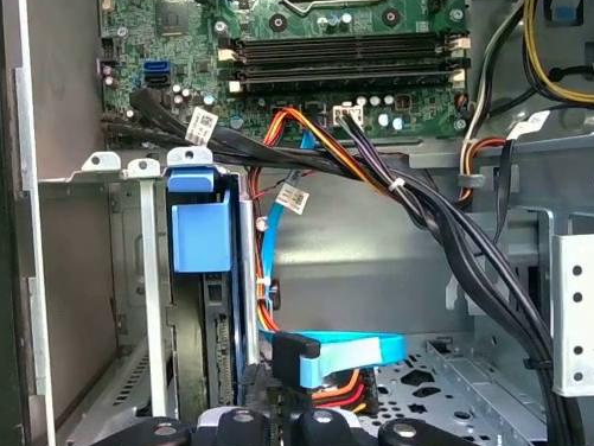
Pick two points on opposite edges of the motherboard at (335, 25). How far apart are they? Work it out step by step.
Real span ≈ 24.6 cm
Endpoints: (101, 25), (466, 25)
Apparent span = 466 - 101 = 365 px
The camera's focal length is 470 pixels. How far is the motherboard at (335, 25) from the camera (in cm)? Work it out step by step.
Depth = focal length * real span / apparent span = 470 * 24.6 / 365 = 31.7 cm
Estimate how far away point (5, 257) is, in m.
0.166
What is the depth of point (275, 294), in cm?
30.1
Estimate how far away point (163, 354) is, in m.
0.188
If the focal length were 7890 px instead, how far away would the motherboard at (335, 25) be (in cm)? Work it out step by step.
Depth = focal length * real span / apparent span = 7890 * 24.6 / 365 = 531.8 cm
